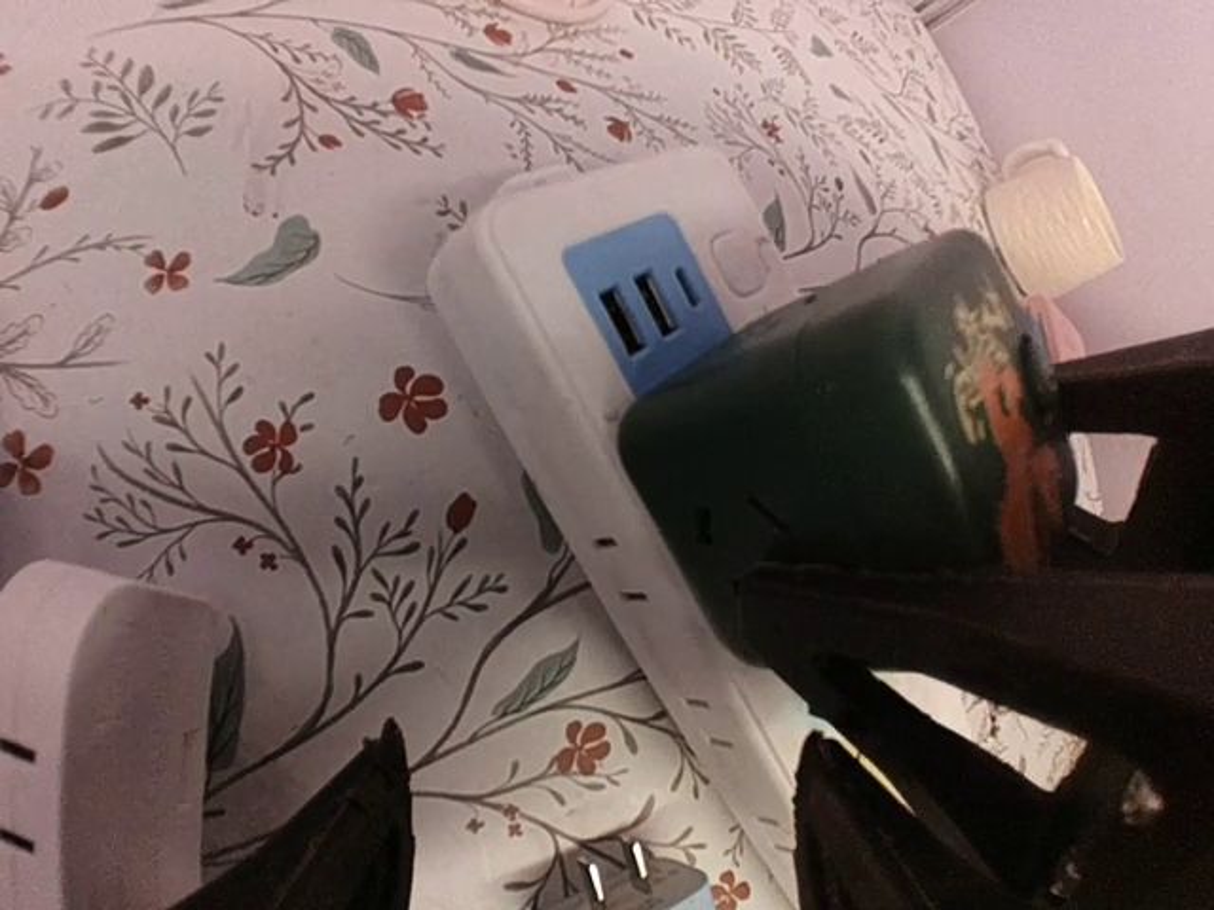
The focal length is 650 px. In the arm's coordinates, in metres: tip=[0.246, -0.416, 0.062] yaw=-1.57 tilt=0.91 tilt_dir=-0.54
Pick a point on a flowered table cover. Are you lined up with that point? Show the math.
Flowered table cover: pixel (247, 421)
Going straight down, the gripper lands at: (473, 730)
Error right in the picture ≈ -0.057 m
Error up in the picture ≈ 0.065 m
Picture right, in the arm's axes = (cos(yaw), sin(yaw)) = (cos(-1.57), sin(-1.57)) = (0.001, -1.000)
Picture up, in the arm's axes = (-sin(yaw), cos(yaw)) = (1.000, 0.001)
Move = error right × picture right + error up × picture up = -0.057 × (0.001, -1.000) + 0.065 × (1.000, 0.001) = (0.065, 0.057) m
New position = tip + move = (0.246, -0.416) + (0.065, 0.057) = (0.311, -0.359) m
Length of the move = √(0.065² + 0.057²) = 0.086 m
Lined up (within 0.02 m)? 0.086 ≥ 0.02, so no
